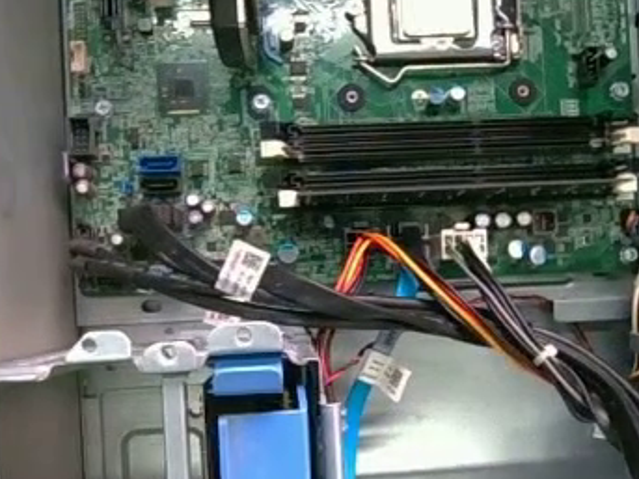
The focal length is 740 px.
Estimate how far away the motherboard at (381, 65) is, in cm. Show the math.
Real span ≈ 24.3 cm
Opposite edges: (67, 65), (630, 65)
Apparent span = 630 - 67 = 563 px
Distance from the camera = focal length × real span / apparent span = 740 × 24.3 / 563 = 31.9 cm
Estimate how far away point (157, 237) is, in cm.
25.7
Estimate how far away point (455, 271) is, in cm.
31.3
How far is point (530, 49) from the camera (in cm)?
32.1
